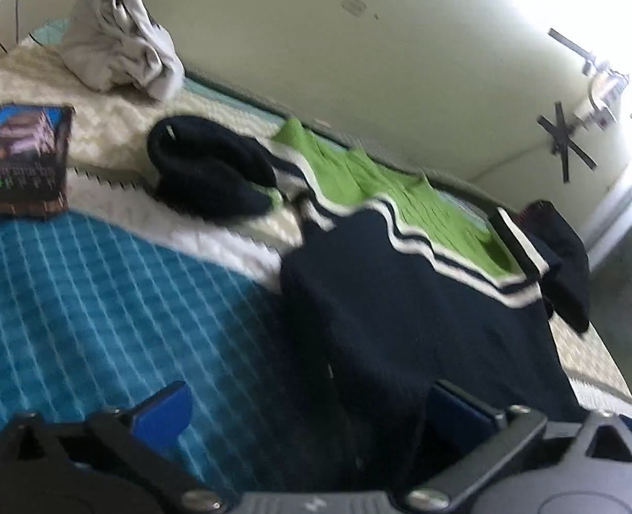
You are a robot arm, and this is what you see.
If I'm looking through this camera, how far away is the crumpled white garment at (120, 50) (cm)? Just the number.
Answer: 32.8
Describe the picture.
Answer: A gripper with blue pads reaches over a bed-like surface with blue and cream covers, where a navy, white and green long-sleeved top is spread out near a crumpled pale cloth and a dark rectangular item with a picture on it.
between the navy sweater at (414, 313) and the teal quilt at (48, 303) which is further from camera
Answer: navy sweater
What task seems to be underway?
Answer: Handling or folding clothes
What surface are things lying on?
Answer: They are lying on what looks like a bed with patterned covers, next to a pale wall.
